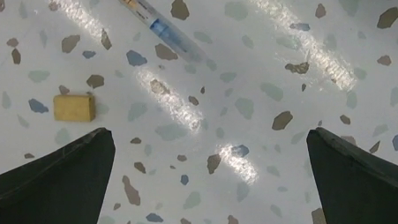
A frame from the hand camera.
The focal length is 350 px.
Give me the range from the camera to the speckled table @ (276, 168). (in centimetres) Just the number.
30.7

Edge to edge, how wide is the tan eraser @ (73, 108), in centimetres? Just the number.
2.4

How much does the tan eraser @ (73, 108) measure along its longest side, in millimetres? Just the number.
36

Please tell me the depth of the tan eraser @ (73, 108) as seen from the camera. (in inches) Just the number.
11.8

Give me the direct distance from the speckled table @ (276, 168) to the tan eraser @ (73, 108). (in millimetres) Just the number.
185

